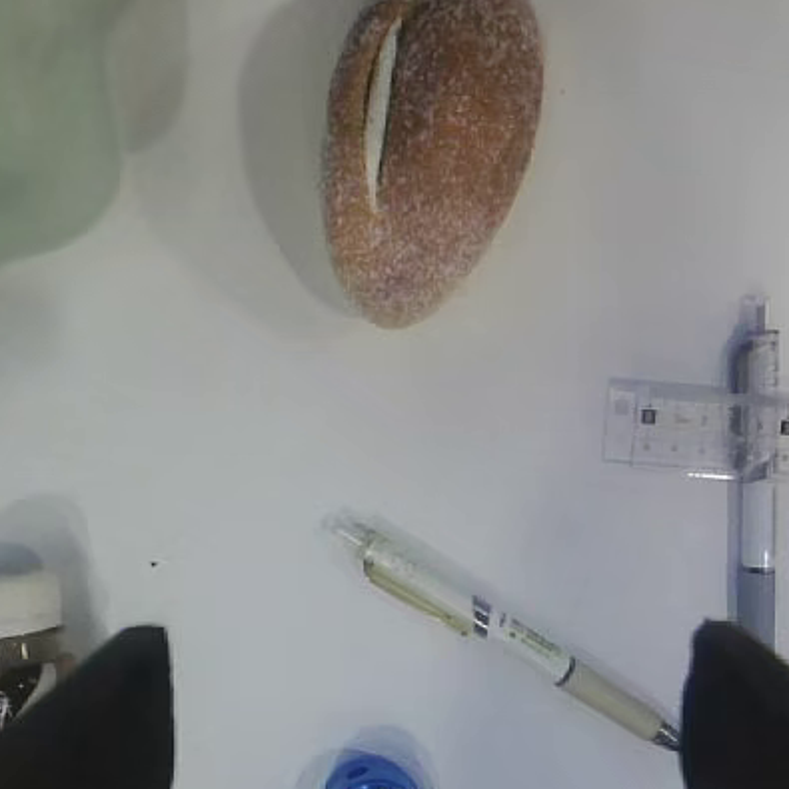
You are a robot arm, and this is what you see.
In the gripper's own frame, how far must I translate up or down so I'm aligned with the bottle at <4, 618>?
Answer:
down 3.2 in
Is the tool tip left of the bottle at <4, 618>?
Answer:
no
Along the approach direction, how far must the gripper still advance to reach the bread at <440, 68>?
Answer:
7.4 in
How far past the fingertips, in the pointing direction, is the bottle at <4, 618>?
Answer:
5.9 in
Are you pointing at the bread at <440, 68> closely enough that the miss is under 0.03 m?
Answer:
no
